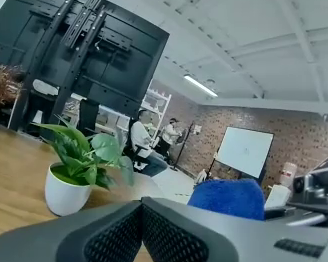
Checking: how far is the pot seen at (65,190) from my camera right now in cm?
It's 22.3 centimeters away.

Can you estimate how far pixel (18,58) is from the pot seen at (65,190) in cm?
Approximately 91.6 centimeters.

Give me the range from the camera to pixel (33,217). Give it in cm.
It's 18.4 centimeters away.

